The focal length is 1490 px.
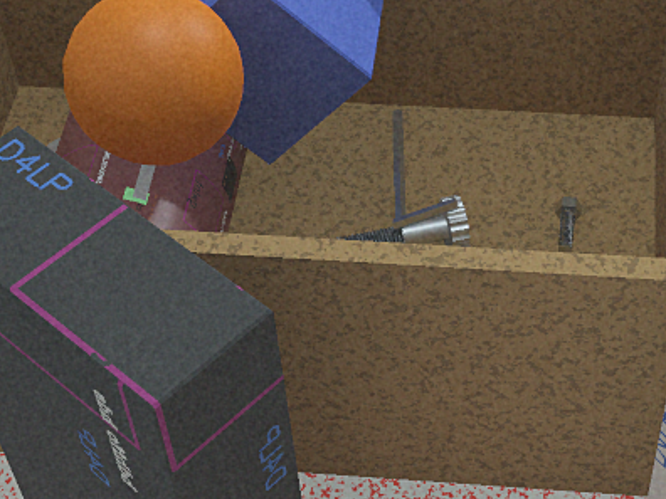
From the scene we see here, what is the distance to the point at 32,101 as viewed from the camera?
677 mm

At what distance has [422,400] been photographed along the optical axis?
49.8 centimetres

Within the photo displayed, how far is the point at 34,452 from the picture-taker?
43.3cm

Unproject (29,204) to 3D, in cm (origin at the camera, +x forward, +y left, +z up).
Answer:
(37.5, 7.5, 1.1)

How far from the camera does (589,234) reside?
605 mm

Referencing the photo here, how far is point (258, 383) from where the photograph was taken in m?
0.360

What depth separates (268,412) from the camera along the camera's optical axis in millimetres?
371

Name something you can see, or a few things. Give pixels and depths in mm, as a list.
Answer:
- cube (288, 21): 536 mm
- hex key (401, 183): 603 mm
- box (133, 422): 346 mm
- bolt (567, 220): 601 mm

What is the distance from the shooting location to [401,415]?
50.7 cm

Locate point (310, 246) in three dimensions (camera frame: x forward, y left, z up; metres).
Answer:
(0.454, 0.007, 0.001)

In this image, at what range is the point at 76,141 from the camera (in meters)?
0.563

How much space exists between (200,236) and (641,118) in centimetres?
26.2
